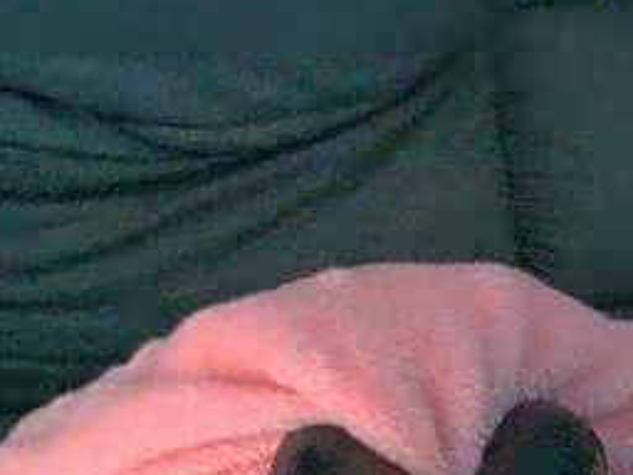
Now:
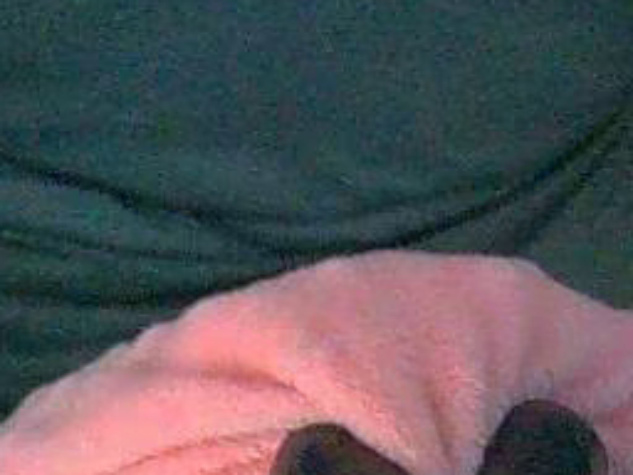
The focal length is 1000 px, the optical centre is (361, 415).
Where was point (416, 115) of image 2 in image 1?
[290, 37]
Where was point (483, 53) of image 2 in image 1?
out of view
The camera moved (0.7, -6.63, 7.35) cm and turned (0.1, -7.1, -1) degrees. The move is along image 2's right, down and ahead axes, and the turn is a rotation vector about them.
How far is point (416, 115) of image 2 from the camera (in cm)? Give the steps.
Same point in image 1: (290, 37)
Lens distortion: small
Corrected for the turn = (290, 37) rotated by (-0.1, 7.1, 1) degrees = (421, 39)
Disparity in y = 39 - 115 = -76 px
Pixels from centre = 39 - 415 = -376 px
Depth = (focal length × move down - pixels from centre × move ahead) / disparity = (1000 × (-6.63) - (-376) × 7.35) / (-76) = (-6630 - (-2763.6)) / (-76) = -3866.4 / (-76) = 50.9 cm
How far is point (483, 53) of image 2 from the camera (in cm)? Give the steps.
Same point in image 1: out of view, so can't triangulate
Depth ≈ 50.3 cm
